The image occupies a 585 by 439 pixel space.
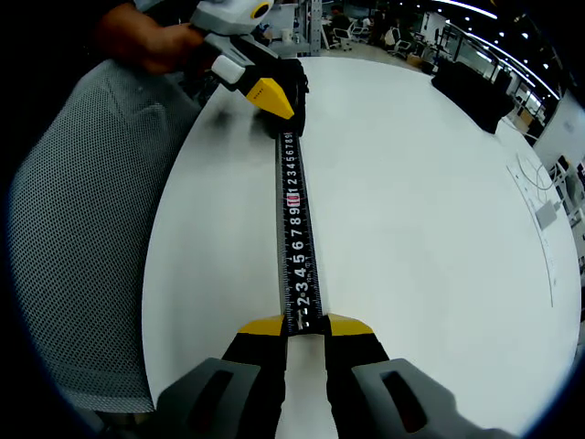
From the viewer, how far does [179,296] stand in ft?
0.43

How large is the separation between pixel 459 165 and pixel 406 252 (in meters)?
0.18

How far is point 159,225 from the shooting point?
163mm

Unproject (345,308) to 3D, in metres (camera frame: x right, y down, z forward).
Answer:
(0.033, 0.061, 0.128)

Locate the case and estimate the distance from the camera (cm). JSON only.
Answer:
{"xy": [291, 84], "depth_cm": 16.7}

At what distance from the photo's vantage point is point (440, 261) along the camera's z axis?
139 mm

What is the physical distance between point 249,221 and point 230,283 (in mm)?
54

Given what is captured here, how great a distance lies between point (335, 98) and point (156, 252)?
0.32 metres

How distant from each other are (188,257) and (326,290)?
11.9 centimetres

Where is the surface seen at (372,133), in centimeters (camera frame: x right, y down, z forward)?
(9.2, -11.5, 21.5)

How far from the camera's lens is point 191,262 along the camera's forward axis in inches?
5.74

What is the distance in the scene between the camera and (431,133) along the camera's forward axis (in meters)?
0.22

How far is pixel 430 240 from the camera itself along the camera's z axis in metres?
0.15

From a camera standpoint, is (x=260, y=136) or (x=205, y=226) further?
(x=260, y=136)

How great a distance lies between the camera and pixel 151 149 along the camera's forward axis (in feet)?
0.61

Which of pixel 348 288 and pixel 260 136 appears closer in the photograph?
pixel 348 288

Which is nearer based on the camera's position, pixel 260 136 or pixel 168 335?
pixel 168 335

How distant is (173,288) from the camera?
0.14m

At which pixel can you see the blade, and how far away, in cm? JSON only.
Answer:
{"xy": [297, 238], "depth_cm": 14.0}
